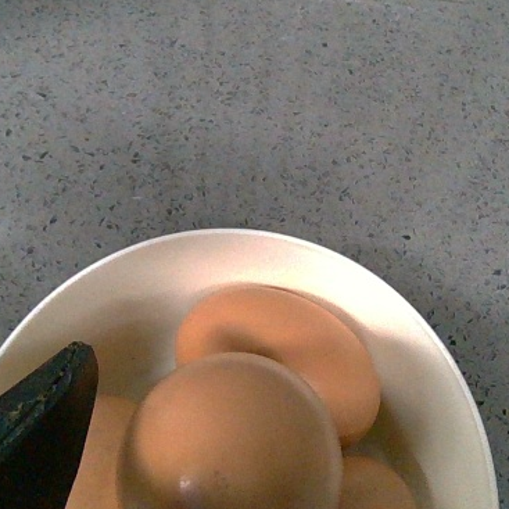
In the camera view, which horizontal direction from the gripper is the egg @ (230, 462) in? -> Left.
How does the white bowl @ (122, 305) compare with the egg @ (230, 462) in distance from the camera? Answer farther or closer. -> Farther.
Horizontally in the image, is the white bowl @ (122, 305) on the left or the right of the egg @ (230, 462)? -> Left.
The egg @ (230, 462) won't move. To reach it, does the white bowl @ (122, 305) go up or down in the image? -> Down.
